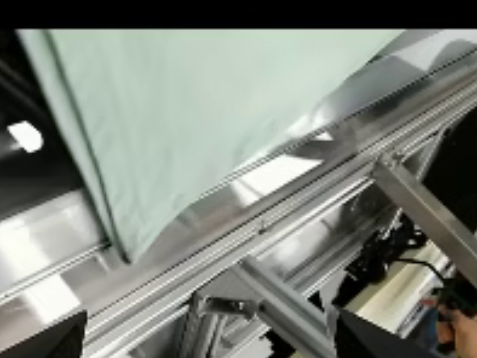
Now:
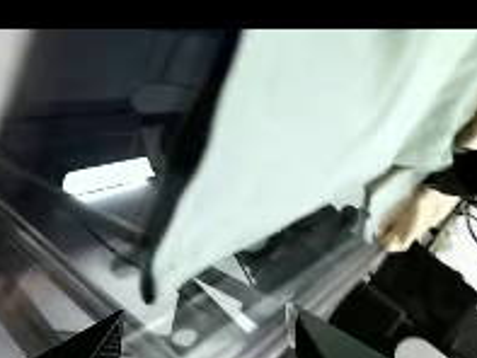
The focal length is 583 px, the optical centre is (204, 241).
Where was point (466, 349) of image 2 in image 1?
out of view
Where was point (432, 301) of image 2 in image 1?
out of view
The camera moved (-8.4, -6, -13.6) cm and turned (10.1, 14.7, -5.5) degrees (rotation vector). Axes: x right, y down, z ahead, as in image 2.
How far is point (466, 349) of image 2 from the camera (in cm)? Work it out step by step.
Match in image 1: out of view, so can't triangulate
Depth by eye ~ 187.6 cm
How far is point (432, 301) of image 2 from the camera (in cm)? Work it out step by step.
Match in image 1: out of view, so can't triangulate
Depth by eye ~ 188.4 cm
